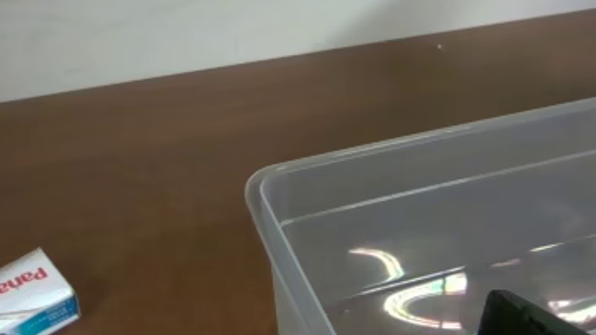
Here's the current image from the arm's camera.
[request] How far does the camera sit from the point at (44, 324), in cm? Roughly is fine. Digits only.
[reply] 29
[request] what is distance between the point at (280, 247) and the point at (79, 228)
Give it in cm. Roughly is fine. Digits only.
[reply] 22
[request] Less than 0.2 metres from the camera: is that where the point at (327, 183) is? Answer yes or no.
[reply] No
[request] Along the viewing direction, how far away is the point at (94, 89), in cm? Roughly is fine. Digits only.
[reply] 58
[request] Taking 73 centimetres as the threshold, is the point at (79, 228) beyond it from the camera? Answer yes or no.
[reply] No
